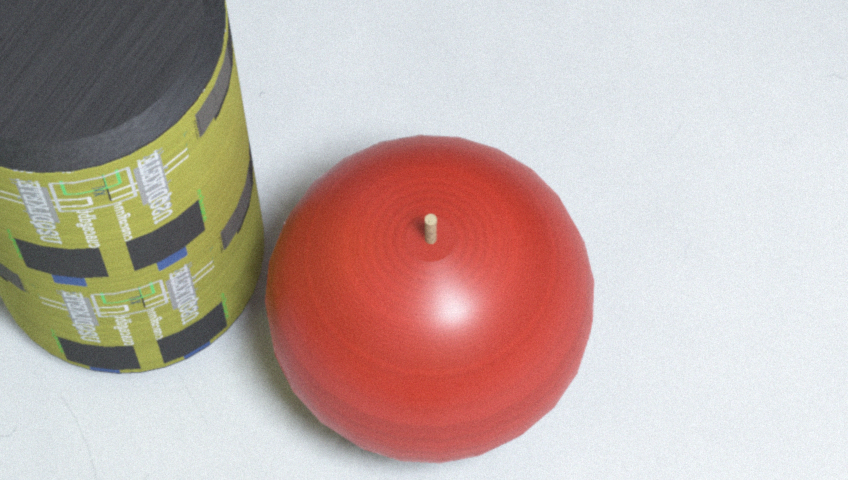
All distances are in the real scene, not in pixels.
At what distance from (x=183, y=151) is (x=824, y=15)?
8.06 inches

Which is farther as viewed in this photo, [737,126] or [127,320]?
[737,126]

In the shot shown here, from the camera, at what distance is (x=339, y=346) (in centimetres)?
46.2

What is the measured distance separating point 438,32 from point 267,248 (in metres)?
0.07

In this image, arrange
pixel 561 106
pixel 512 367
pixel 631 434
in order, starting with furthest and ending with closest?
pixel 561 106 → pixel 631 434 → pixel 512 367

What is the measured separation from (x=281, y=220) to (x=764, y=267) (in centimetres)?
12.0

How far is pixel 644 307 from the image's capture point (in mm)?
528

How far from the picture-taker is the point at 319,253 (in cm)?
46.6

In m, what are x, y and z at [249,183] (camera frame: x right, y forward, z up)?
(-0.039, 0.486, 0.013)

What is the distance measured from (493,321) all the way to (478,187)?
0.03m

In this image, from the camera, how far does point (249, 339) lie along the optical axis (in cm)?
52.4

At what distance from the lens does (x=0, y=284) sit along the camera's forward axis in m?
0.49

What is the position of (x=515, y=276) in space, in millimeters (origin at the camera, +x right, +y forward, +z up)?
(20, 461, -8)

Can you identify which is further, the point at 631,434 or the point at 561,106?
the point at 561,106

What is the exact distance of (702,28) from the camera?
558 millimetres

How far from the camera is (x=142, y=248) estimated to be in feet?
1.49

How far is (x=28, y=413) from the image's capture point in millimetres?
517

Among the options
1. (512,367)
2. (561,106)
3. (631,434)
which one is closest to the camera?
(512,367)

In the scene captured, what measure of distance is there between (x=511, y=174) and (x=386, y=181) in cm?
2.8

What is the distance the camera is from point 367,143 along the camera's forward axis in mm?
545

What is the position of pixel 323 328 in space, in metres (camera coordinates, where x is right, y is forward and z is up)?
(-0.022, 0.463, -0.019)

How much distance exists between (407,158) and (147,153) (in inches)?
2.95

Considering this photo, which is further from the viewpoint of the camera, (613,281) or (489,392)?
(613,281)
